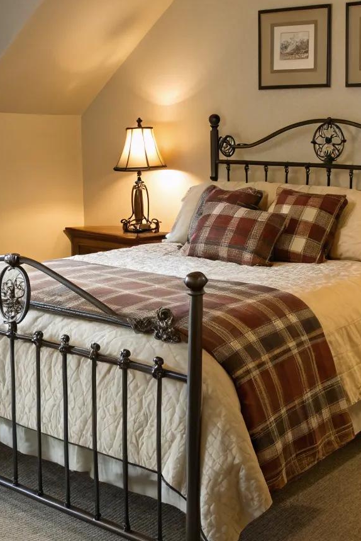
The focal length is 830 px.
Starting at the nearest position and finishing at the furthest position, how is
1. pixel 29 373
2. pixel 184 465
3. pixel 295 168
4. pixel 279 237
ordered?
pixel 184 465, pixel 29 373, pixel 279 237, pixel 295 168

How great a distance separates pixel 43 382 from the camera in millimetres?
2692

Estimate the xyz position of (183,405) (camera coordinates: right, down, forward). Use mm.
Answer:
(10, 374, 2316)

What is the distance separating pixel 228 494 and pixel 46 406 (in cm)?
72

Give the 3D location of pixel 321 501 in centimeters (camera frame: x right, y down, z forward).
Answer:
(48, 79, 286)

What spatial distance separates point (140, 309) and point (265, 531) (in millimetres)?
815

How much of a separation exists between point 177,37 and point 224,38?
1.11 feet

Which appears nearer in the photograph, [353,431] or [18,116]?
[353,431]

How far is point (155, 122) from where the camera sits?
16.3 ft

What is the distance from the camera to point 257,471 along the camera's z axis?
89.8 inches

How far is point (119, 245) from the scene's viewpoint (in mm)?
4730

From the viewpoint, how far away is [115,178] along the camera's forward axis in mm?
5236

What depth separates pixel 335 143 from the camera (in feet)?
13.7

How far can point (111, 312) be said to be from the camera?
2.47m

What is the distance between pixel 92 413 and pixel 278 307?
2.35ft

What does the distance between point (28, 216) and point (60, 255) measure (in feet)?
1.15

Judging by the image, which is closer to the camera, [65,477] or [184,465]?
[184,465]

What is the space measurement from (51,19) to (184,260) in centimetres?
164

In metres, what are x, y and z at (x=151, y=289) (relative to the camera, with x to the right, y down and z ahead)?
(-0.10, 0.07, 2.91)

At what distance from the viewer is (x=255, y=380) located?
245 centimetres

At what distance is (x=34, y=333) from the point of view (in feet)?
8.71

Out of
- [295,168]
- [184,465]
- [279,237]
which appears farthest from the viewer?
[295,168]

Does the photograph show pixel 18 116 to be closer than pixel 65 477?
No
